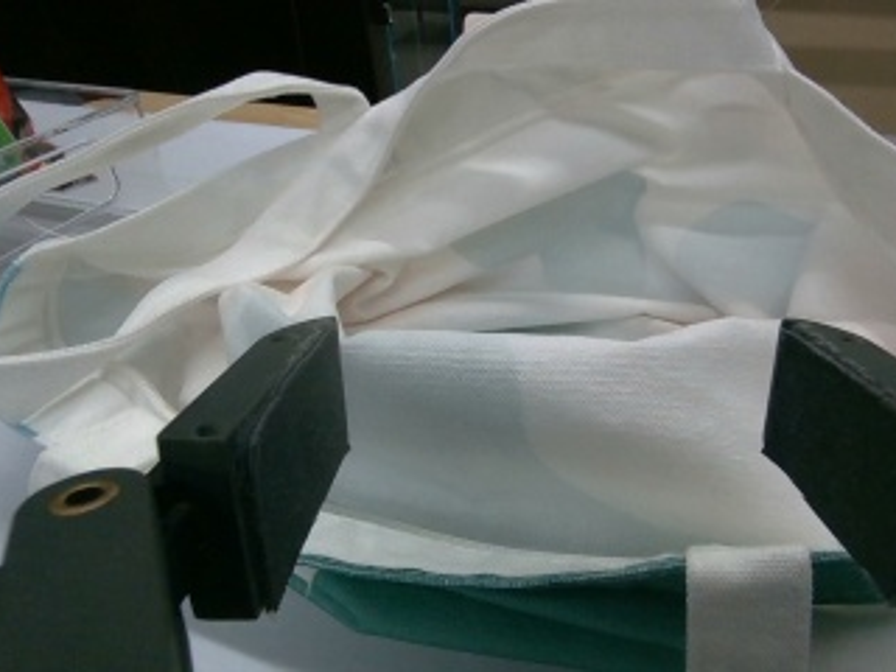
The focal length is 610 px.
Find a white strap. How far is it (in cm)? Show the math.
Pixel: (749, 600)
Opposite edges: (687, 609), (810, 609)
Span in pixels = 810 - 687 = 123 px
Physical span ≈ 2.4 cm
Depth = focal length * physical span / span in pixels = 610 * 2.4 / 123 = 11.9 cm
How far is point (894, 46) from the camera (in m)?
1.273
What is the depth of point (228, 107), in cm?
21.9
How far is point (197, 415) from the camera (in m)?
0.072
